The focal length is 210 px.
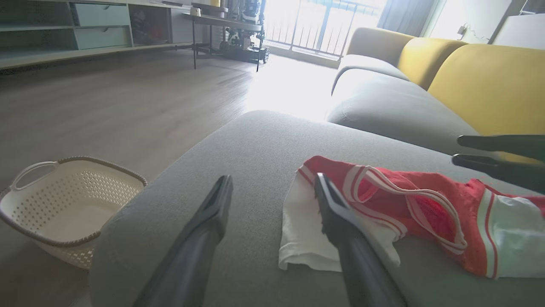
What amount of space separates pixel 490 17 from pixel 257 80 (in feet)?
6.343

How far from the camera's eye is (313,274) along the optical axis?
20.7 cm

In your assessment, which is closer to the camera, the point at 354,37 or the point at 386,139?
the point at 386,139

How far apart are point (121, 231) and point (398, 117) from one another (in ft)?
2.582

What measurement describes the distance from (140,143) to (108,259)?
88.0cm

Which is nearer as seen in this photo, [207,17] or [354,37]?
[207,17]

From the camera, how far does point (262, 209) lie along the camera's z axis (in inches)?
10.12

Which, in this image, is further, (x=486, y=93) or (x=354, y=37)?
(x=354, y=37)

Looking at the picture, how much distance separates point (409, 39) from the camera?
2.315 m

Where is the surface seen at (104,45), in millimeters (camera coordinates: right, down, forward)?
(-1324, -919, 1567)

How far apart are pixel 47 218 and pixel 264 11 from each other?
2.962 m

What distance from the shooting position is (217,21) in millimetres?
1939

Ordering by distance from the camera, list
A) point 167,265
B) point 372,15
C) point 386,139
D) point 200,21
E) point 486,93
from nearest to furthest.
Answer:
point 167,265
point 386,139
point 486,93
point 200,21
point 372,15

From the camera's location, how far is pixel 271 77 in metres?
2.349

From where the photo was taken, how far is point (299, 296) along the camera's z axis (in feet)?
0.635

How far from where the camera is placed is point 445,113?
2.831 feet

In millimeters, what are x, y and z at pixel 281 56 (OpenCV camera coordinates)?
(146, -1897, 3697)

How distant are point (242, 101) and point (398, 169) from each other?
1.397m

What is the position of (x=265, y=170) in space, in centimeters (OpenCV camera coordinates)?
(-1.2, 1.2, 31.8)

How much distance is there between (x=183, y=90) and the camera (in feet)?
5.218

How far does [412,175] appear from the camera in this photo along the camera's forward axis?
296 millimetres

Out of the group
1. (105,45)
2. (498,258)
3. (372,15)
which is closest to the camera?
(498,258)

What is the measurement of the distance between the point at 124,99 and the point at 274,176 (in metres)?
1.440
